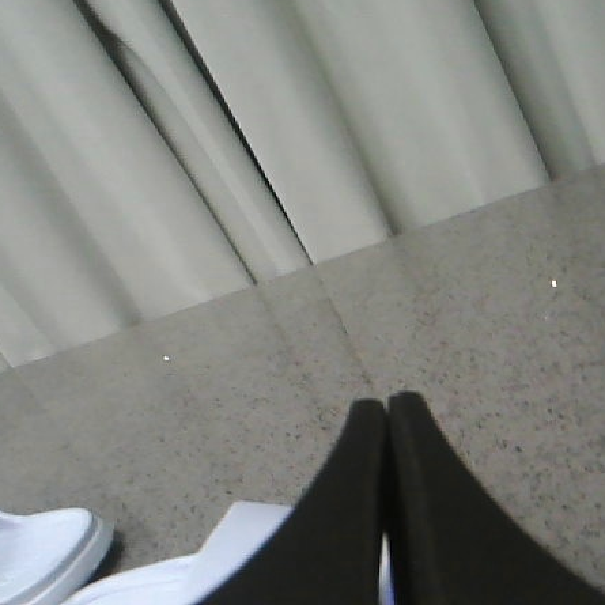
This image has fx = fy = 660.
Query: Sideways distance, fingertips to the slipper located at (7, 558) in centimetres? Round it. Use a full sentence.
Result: The horizontal offset in the image from the tool tip to the slipper located at (7, 558) is 23 cm left.
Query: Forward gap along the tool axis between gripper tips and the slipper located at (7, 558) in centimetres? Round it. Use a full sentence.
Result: To be level with the slipper located at (7, 558), the gripper must still advance 23 cm.
